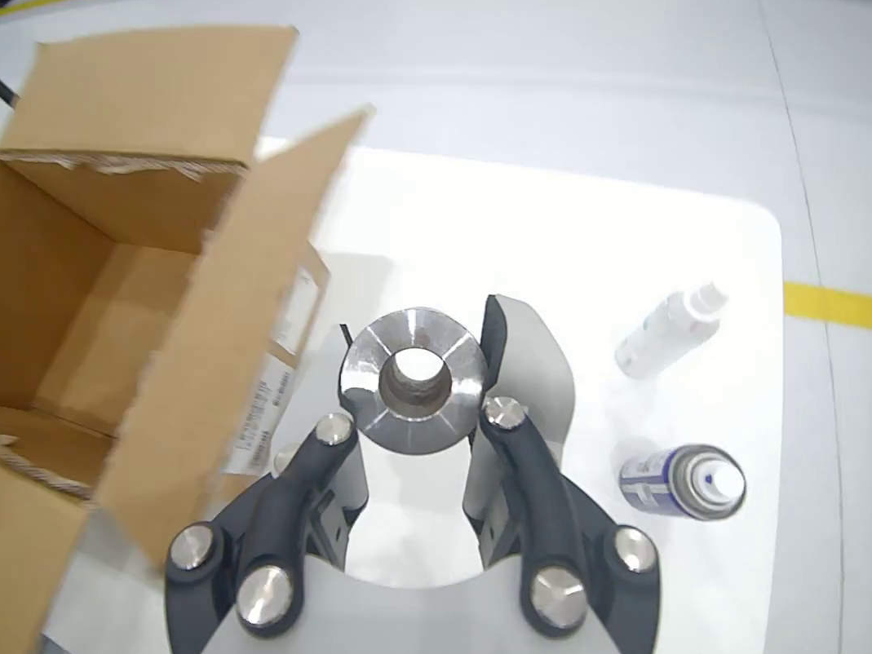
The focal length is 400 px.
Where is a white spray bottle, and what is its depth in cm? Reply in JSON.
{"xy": [670, 333], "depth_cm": 26.4}
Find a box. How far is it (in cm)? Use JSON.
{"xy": [76, 304], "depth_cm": 44.0}
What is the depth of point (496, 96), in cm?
132.9
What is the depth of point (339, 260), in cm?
42.4
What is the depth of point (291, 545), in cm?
6.4
